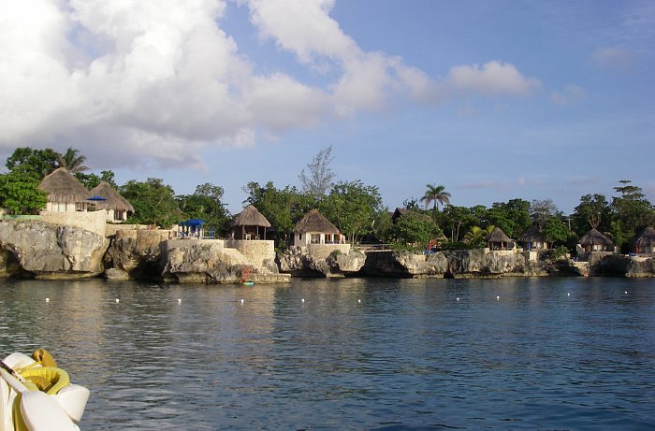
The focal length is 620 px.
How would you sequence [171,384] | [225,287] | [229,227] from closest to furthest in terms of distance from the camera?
1. [171,384]
2. [225,287]
3. [229,227]

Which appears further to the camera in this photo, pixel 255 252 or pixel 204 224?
pixel 204 224

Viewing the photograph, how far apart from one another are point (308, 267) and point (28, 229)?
27692mm

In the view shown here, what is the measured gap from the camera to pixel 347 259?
2530 inches

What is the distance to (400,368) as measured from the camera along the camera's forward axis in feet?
61.7

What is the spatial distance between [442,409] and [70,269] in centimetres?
4623

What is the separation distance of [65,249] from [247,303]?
2336 centimetres

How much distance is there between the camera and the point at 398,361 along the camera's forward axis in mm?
19984

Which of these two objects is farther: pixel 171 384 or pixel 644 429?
pixel 171 384

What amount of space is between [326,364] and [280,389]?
11.3 ft

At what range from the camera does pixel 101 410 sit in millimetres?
13914

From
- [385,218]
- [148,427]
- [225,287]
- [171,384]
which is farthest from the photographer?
[385,218]

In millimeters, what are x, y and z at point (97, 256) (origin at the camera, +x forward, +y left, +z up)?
(55094, 20466, -3668)

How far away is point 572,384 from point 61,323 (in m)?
21.0

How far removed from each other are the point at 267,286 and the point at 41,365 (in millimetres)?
41877

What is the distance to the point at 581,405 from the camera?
1507 centimetres

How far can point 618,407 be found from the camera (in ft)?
49.0

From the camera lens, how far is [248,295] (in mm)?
41719

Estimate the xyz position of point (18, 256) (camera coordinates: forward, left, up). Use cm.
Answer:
(5247, 2624, -349)

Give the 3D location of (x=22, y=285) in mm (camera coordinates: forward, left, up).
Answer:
(46250, 22780, -5249)

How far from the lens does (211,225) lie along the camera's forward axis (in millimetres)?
71250

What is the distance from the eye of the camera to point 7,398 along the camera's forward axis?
7.46 m

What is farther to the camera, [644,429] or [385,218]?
[385,218]
